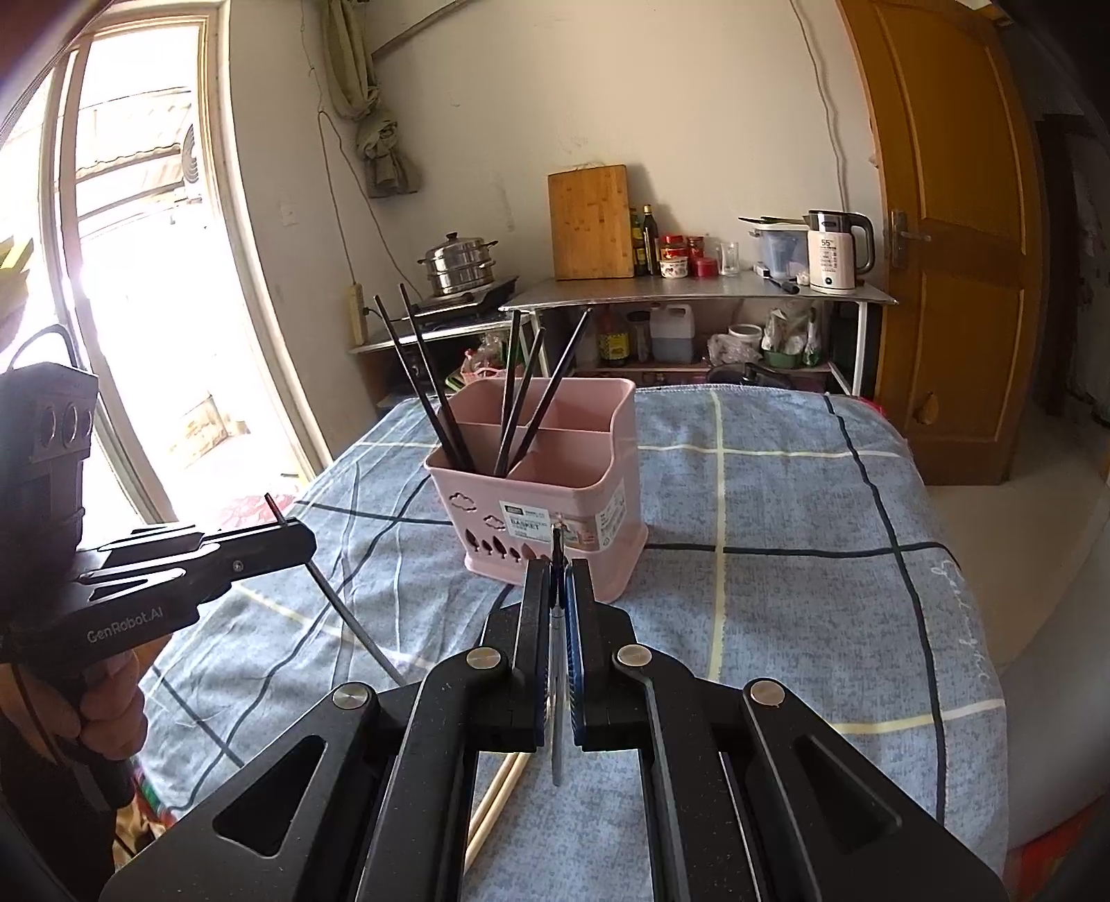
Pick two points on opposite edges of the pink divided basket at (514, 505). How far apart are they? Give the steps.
True size ≈ 15.3 cm
Edge pixels: (437, 489), (639, 489)
Apparent size = 639 − 437 = 202 px
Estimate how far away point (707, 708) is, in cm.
6.4
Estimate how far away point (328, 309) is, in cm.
131.5
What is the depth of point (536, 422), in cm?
29.1
